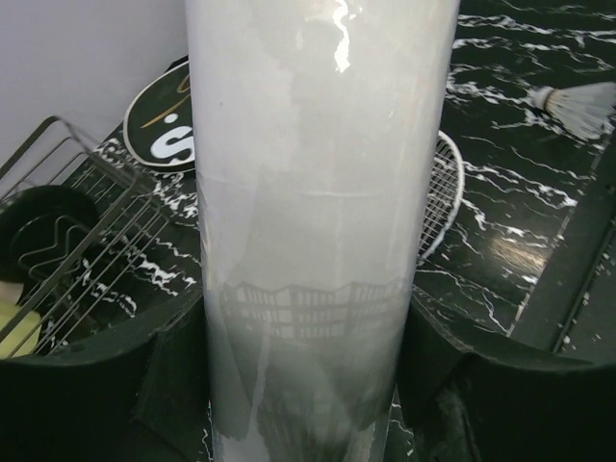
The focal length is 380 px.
1. depth of the point at (424, 138)
Around 3 inches
2. Next, the distance between the point at (121, 258) and the point at (424, 138).
Around 21 inches
3. please estimate depth for the point at (121, 258)
Around 21 inches
4. Say the depth of the point at (466, 65).
Around 21 inches
